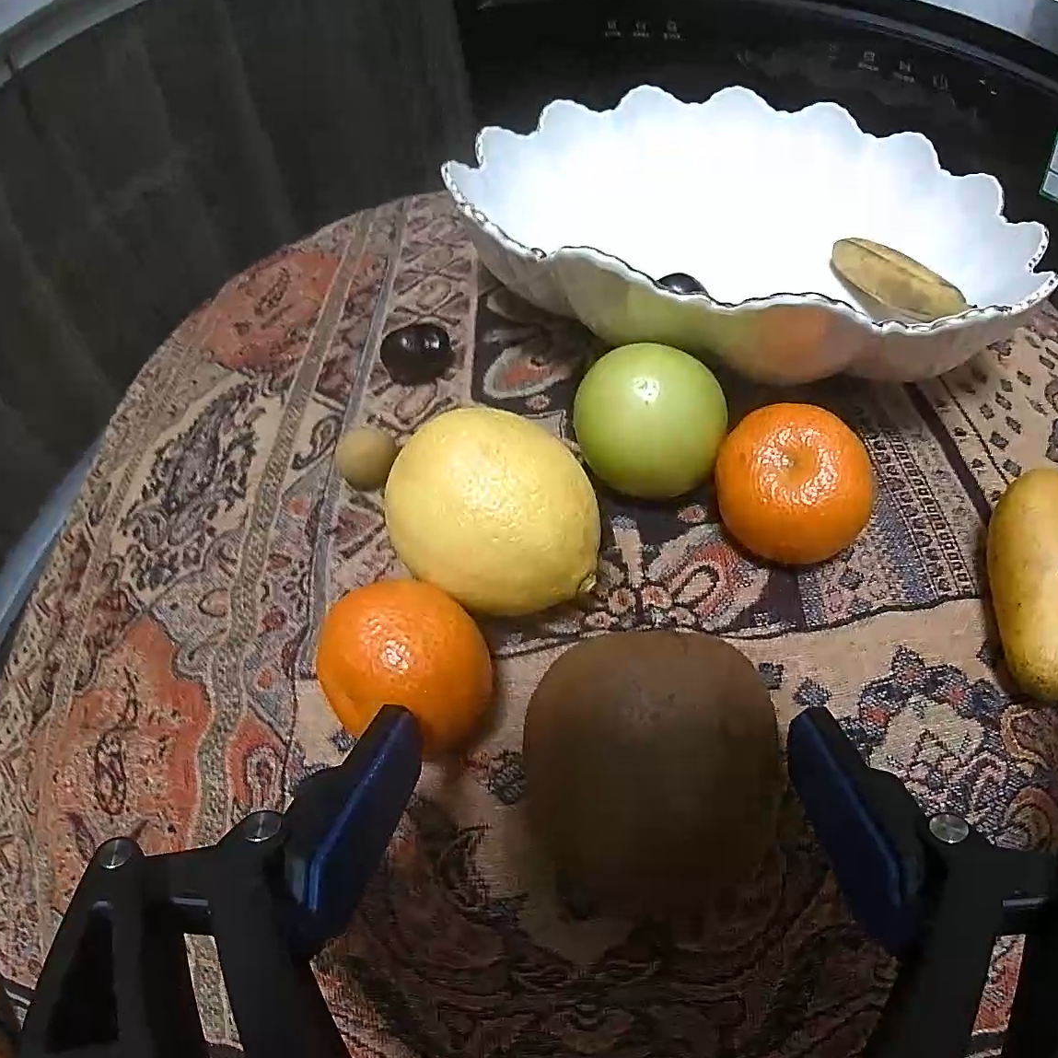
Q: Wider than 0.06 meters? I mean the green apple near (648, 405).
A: no
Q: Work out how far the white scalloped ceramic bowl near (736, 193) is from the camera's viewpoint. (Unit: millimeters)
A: about 279 millimeters
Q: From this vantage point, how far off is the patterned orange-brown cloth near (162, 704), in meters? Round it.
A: about 0.15 meters
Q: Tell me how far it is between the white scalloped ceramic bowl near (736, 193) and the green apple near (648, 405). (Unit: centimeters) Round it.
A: about 22 centimeters
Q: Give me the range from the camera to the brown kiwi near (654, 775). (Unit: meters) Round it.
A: about 0.10 meters
